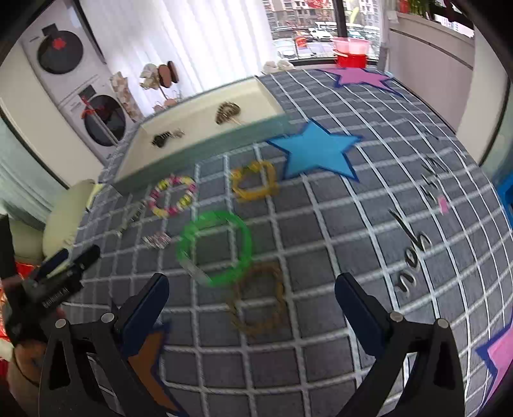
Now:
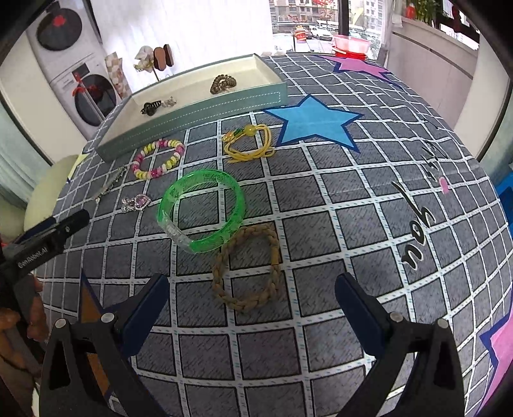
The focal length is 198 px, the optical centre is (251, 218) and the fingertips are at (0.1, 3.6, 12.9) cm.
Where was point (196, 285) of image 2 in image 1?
[214, 314]
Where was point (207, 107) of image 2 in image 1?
[214, 142]
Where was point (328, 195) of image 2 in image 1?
[327, 230]
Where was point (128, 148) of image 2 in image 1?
[143, 182]
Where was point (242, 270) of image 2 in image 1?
[252, 301]
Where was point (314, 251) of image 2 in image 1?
[312, 283]
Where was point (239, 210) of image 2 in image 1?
[248, 251]
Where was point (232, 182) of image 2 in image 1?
[241, 224]
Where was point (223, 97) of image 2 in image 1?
[229, 132]
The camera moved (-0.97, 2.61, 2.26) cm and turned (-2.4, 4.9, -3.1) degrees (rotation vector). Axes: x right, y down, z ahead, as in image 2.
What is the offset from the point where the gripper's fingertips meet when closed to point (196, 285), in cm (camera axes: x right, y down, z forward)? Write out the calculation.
In image 1: (214, 314)
Lens distortion: too large to triangulate
Depth by eye ≈ 13.3 cm
Right of the camera ≈ -4.0 cm
Down from the camera ≈ 4.8 cm
From the fingertips = (right, down, depth) - fingertips = (-4.0, 4.8, 13.3) - (0.1, 3.6, 12.9) = (-4.1, 1.2, 0.4) cm
Would the fingertips close on that exact spot? maybe
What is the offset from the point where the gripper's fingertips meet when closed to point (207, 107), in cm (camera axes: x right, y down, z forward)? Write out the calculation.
In image 1: (214, 142)
Lens distortion: too large to triangulate
Depth by eye ≈ 21.5 cm
Right of the camera ≈ -5.4 cm
Down from the camera ≈ -13.9 cm
From the fingertips = (right, down, depth) - fingertips = (-5.4, -13.9, 21.5) - (0.1, 3.6, 12.9) = (-5.5, -17.5, 8.6) cm
Would the fingertips close on that exact spot? no
